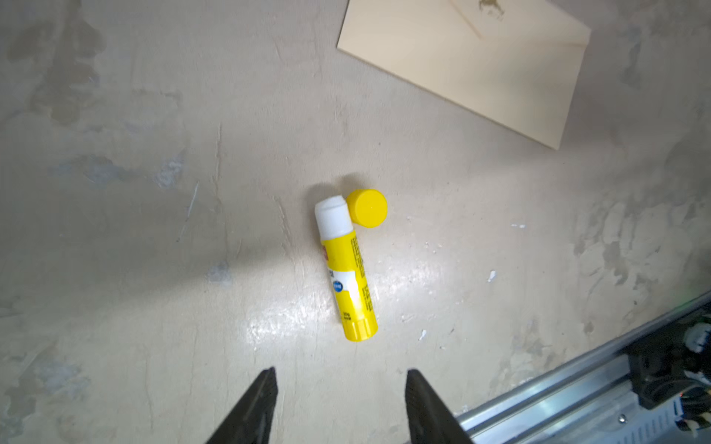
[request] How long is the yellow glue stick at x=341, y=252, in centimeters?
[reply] It's 9.6 centimeters long.
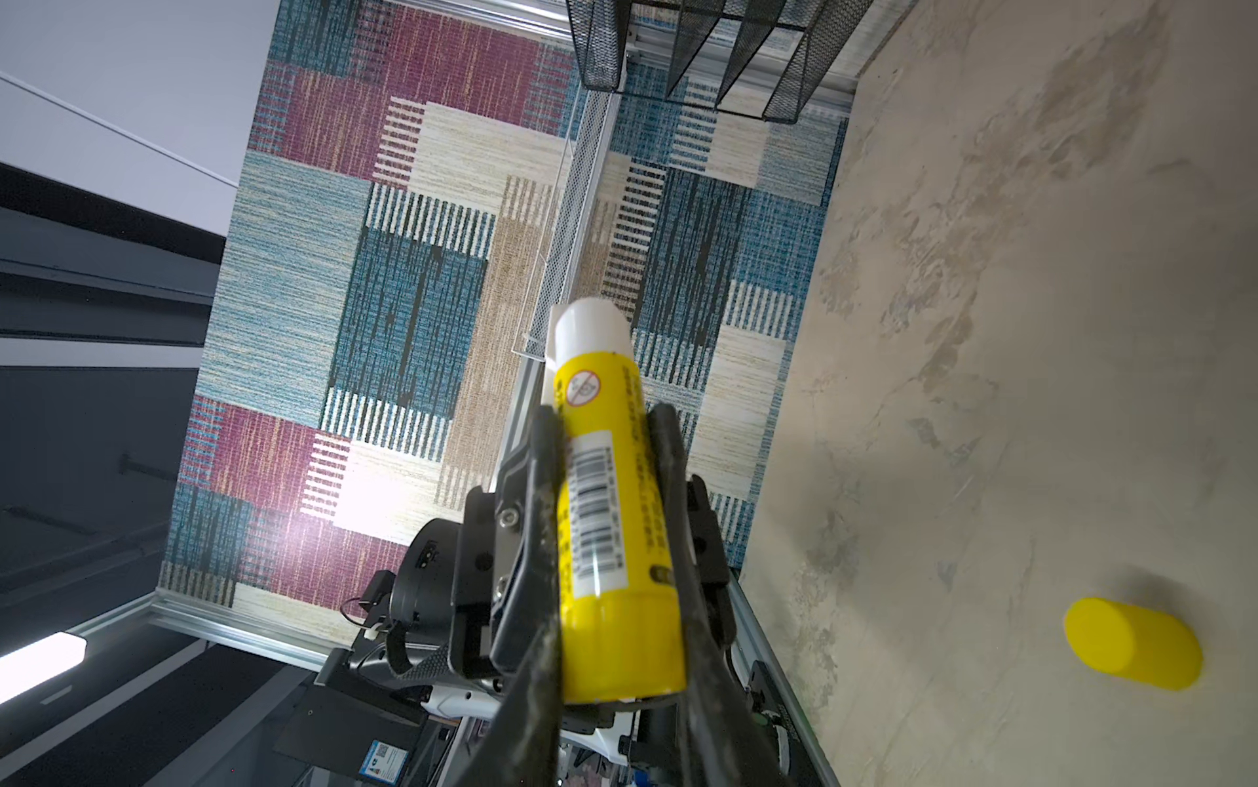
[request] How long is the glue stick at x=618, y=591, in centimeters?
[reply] It's 8.9 centimeters long.
